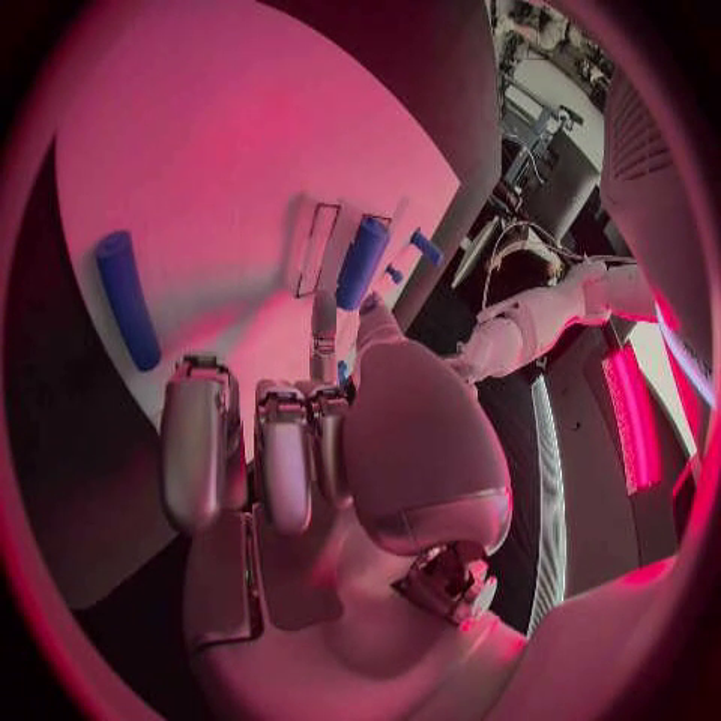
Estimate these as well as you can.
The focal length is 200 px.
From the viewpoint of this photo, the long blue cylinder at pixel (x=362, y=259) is 0.138 meters away.
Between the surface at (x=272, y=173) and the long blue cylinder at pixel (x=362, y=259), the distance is 0.077 meters.
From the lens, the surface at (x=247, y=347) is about 0.138 meters away.
